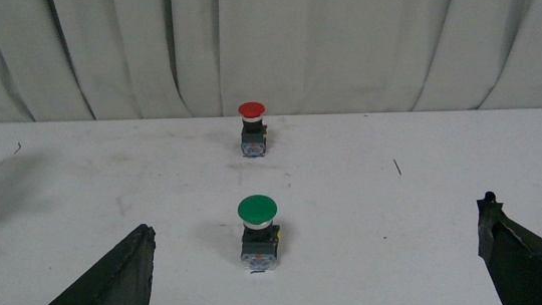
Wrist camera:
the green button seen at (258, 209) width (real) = 3.7 centimeters.
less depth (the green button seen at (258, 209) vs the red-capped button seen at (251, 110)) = The green button.
